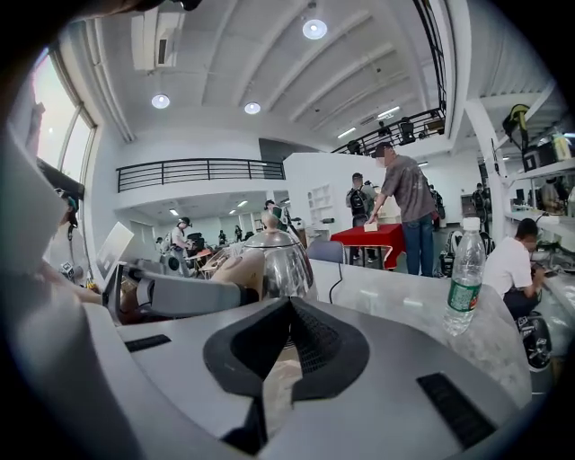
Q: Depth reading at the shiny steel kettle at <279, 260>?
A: 0.2 m
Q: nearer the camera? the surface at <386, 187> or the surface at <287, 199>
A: the surface at <386, 187>
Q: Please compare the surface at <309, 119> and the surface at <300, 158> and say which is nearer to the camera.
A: the surface at <300, 158>
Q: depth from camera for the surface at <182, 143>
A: 3.2 m
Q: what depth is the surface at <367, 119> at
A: 4.9 m
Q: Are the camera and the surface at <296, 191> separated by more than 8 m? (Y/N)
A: N
